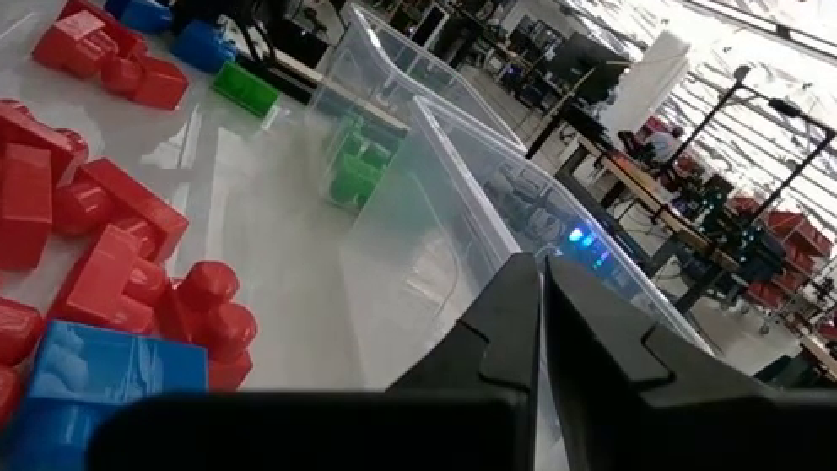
Operator: To center the gripper on the red block at 4,124, go left or right?
Robot: left
Operator: How much does the wrist need to advance for the fingertips to be even with the red block at 4,124 (m)? Digits only.
Robot: 0.193
